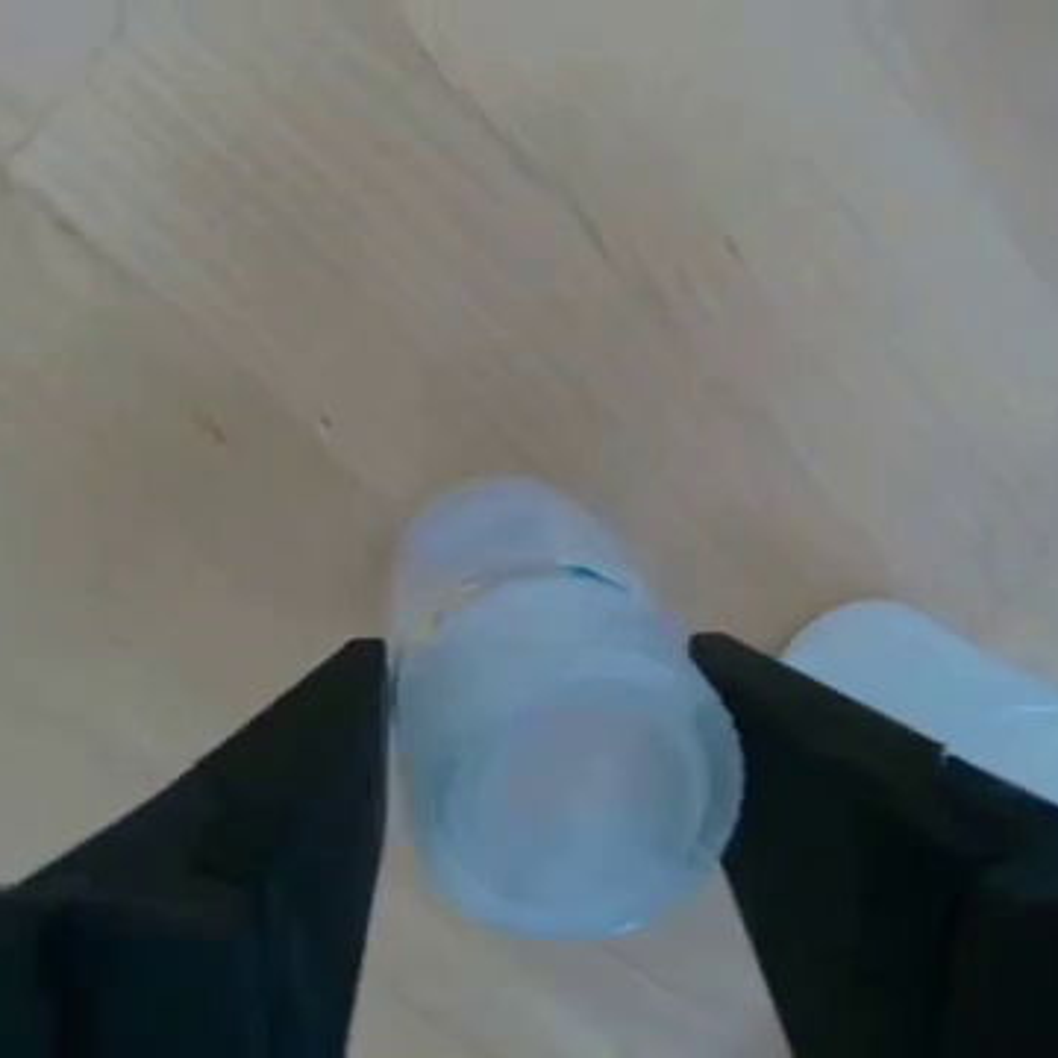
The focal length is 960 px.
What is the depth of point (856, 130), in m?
0.138
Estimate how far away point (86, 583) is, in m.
0.136
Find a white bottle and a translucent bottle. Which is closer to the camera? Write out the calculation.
White bottle: at (877, 648), depth: about 15.4 cm
Translucent bottle: at (568, 753), depth: about 8.5 cm
Comparison: 8.5 < 15.4
Answer: translucent bottle
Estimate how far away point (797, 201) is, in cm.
14.0
